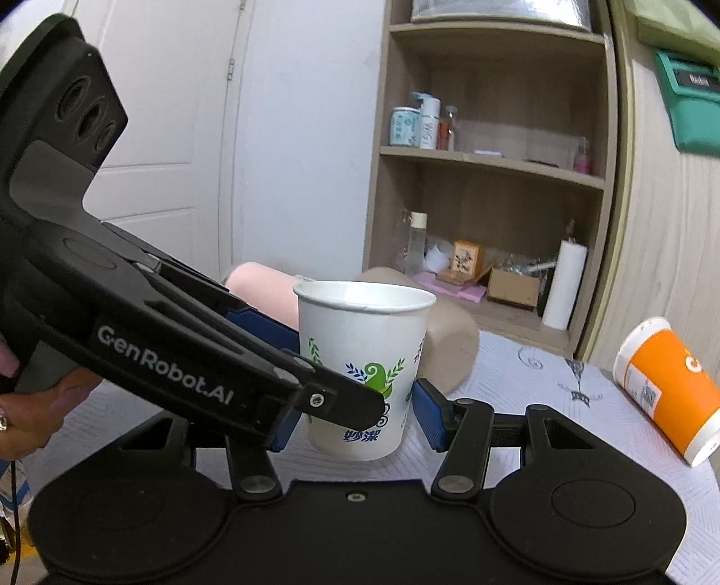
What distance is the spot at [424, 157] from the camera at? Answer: 0.619 m
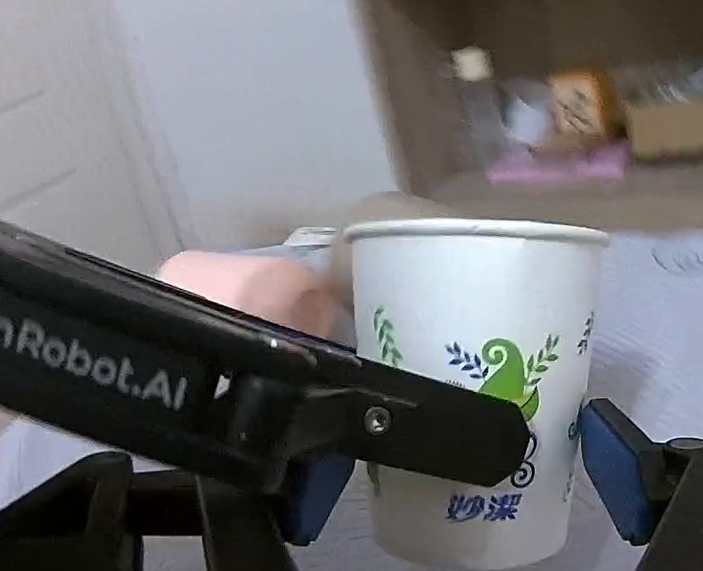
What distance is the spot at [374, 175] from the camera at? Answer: 1.269 m
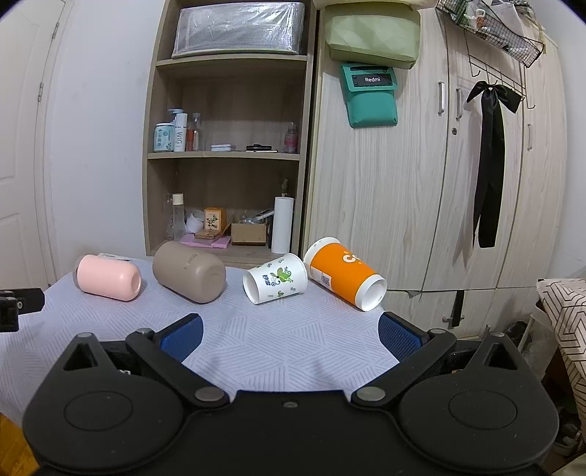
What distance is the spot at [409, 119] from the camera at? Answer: 0.622 m
